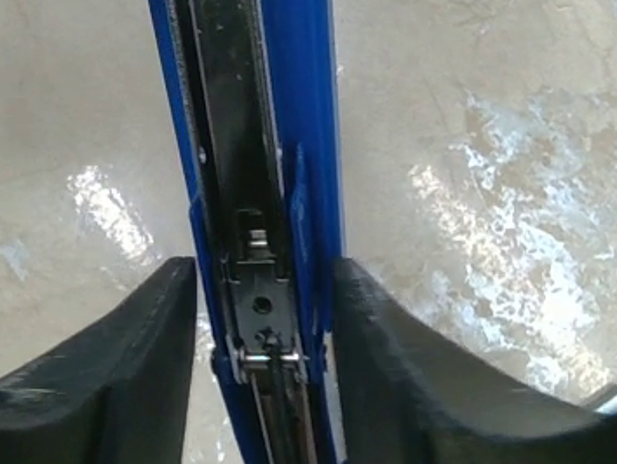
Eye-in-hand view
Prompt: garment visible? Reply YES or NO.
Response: NO

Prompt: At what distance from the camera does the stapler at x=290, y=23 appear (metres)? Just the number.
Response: 0.122

